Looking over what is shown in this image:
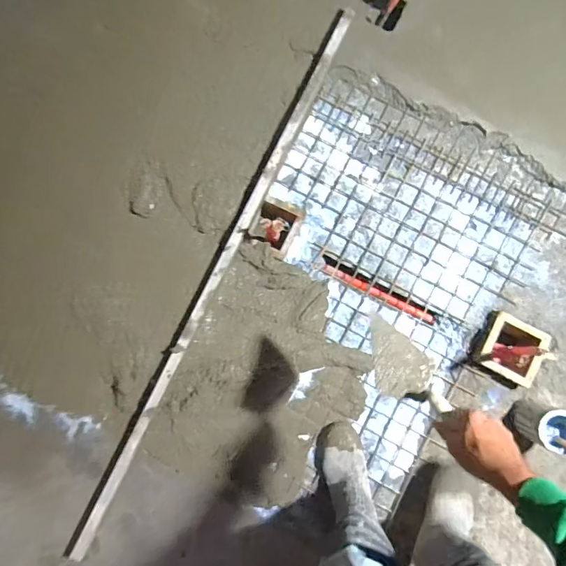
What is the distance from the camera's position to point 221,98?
1177 millimetres

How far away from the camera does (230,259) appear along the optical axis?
1071 mm

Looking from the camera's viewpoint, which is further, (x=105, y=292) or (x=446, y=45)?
(x=446, y=45)

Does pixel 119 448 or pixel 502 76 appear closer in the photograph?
pixel 119 448

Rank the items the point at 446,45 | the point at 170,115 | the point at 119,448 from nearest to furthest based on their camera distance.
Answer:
the point at 119,448 < the point at 170,115 < the point at 446,45

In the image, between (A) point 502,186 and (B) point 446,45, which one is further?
(B) point 446,45

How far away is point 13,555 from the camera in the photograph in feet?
3.528

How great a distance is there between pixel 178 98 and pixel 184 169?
0.247 metres

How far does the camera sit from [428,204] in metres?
1.141

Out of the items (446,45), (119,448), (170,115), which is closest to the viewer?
(119,448)

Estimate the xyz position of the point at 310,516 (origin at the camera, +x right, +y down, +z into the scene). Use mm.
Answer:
(75, 630, 1083)

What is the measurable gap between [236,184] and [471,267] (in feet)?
2.303

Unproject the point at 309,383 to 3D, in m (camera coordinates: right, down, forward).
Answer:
(0.074, 0.277, 1.100)

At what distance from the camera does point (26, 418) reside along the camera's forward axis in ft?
3.557

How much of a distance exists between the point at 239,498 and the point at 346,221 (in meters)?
0.820

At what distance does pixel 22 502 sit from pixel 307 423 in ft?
2.646

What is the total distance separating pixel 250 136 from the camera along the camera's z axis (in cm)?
115.1

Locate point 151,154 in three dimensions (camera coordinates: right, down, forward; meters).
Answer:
(-0.379, -0.371, 1.158)

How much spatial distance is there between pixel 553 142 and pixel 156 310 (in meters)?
1.269

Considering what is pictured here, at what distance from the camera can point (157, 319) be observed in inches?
43.97

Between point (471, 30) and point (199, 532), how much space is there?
168.5 centimetres

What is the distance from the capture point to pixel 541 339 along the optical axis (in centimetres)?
106.5

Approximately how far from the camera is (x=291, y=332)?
1.089m
